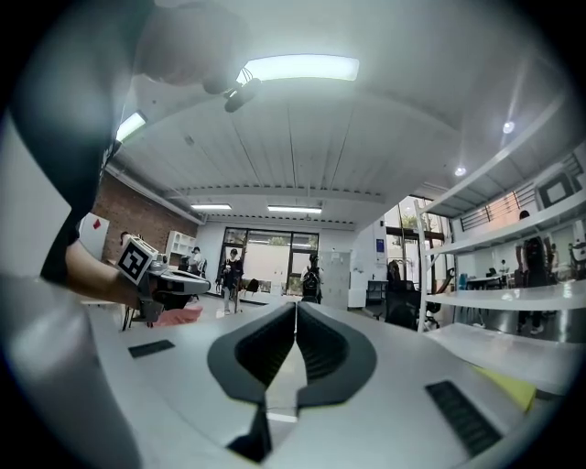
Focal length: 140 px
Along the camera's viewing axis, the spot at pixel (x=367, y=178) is 221 cm out.
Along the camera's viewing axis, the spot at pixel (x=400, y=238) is 438 cm out.
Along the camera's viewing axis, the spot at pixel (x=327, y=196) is 271 cm out.
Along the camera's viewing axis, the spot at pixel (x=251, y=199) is 344 cm out.
